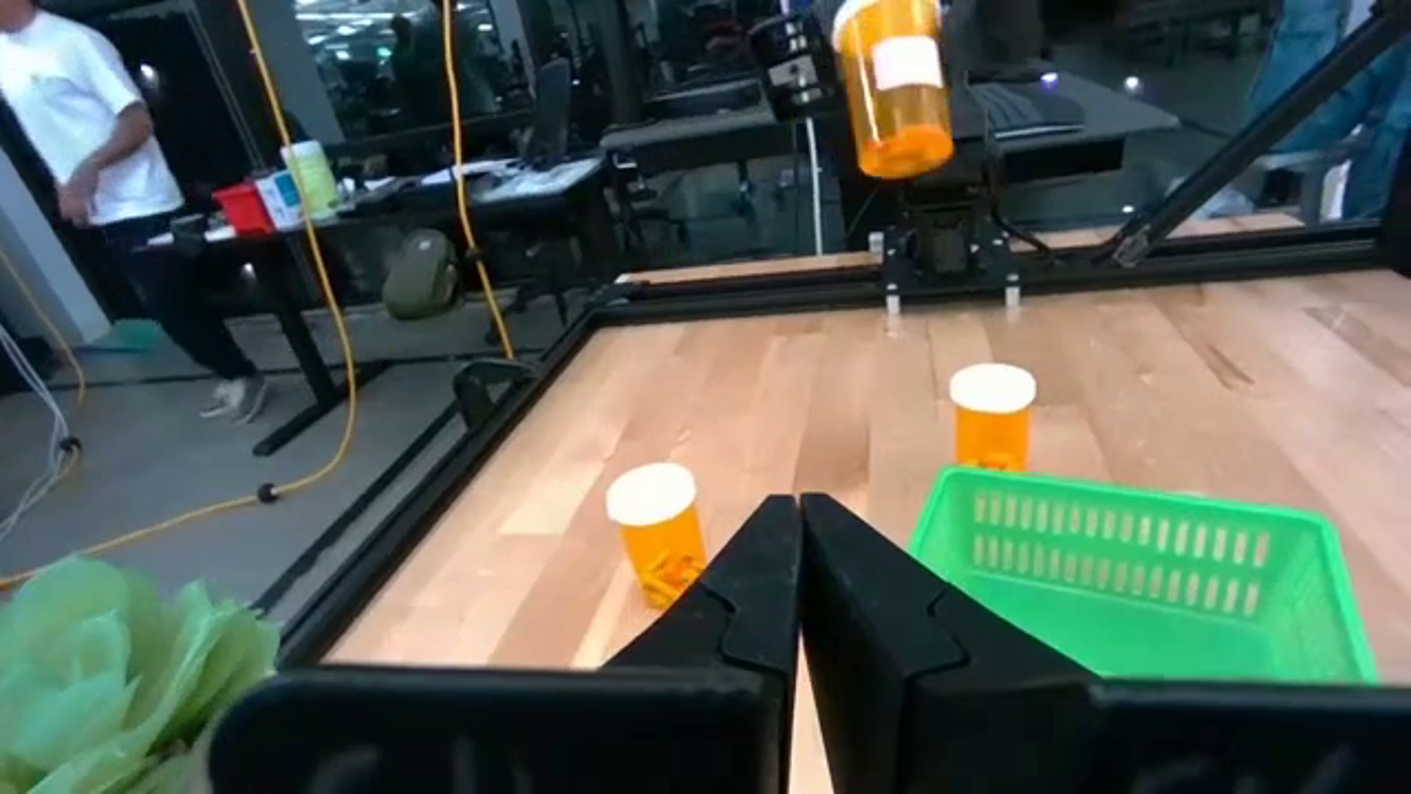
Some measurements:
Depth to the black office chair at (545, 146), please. From the lens, the black office chair at (545, 146) is about 216.8 cm away.
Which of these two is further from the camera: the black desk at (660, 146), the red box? Of the black desk at (660, 146) and the red box, the one farther from the camera is the red box.
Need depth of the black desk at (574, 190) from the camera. The distance from the camera to the black desk at (574, 190) comes out to 191.4 cm.
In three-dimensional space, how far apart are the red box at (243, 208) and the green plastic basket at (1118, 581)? Measured point to point, the red box at (243, 208) and the green plastic basket at (1118, 581) are 241.8 cm apart.
